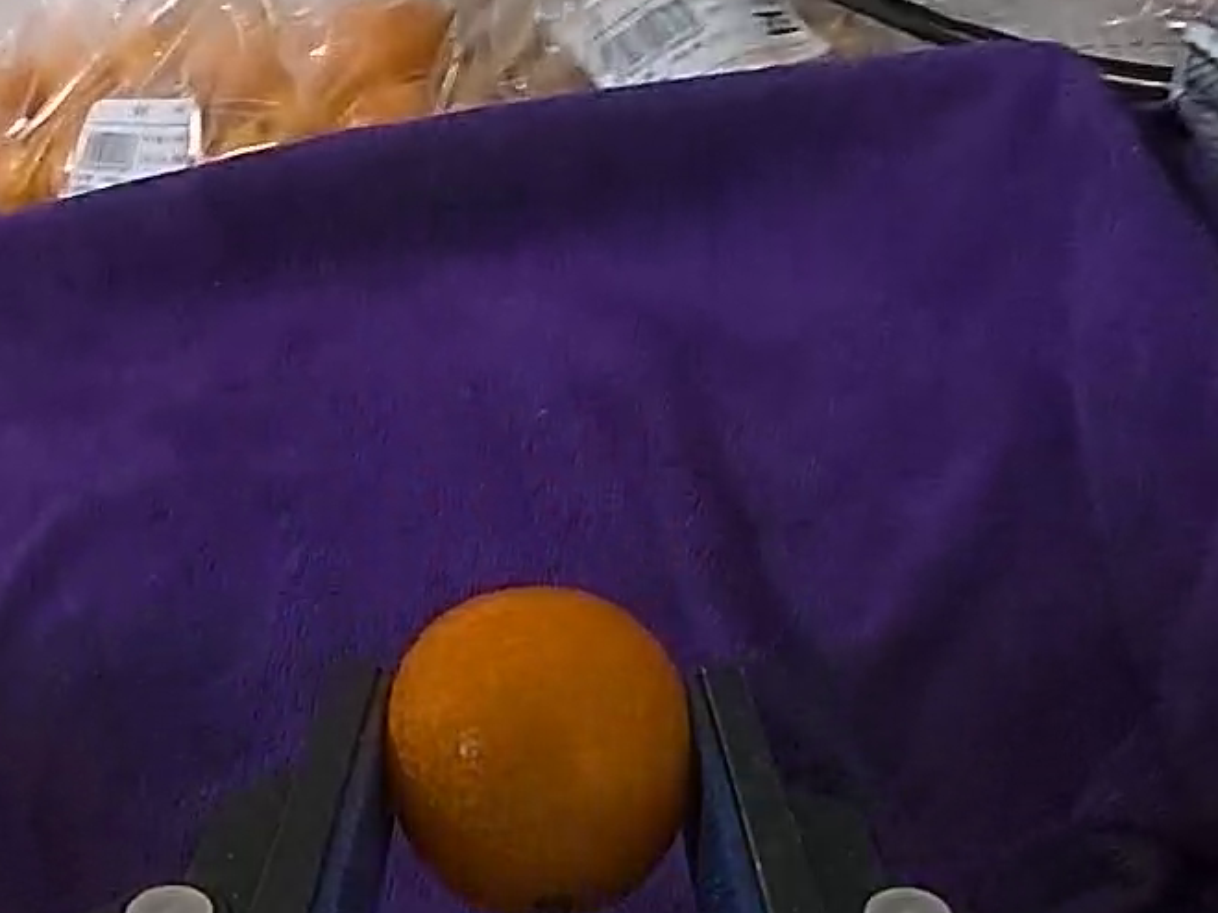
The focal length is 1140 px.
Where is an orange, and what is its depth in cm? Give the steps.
Location: (540, 719)
Endpoints: (389, 758), (690, 744)
Span in pixels = sqrt((690 - 389)**2 + (758 - 744)**2) = 301 px
True span ~ 3.0 cm
Depth = focal length * true span / span in pixels = 1140 * 3.0 / 301 = 11.4 cm
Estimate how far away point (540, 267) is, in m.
0.242
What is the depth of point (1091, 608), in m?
0.151
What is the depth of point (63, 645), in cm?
20.4
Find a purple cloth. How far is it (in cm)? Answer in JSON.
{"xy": [880, 377], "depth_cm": 19.6}
